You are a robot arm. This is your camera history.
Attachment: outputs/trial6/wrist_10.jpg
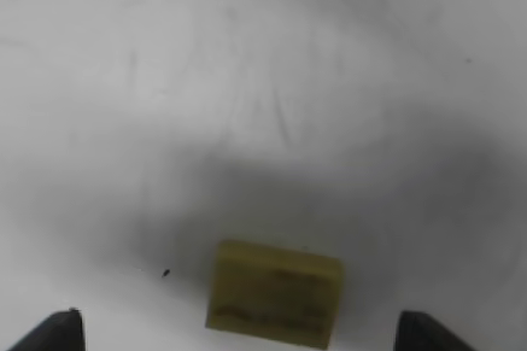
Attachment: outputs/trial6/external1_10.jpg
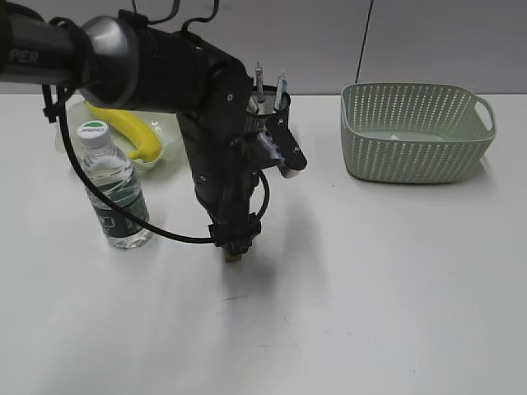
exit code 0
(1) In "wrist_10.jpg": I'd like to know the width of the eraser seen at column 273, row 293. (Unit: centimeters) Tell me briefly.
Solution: Just about 3.1 centimetres.
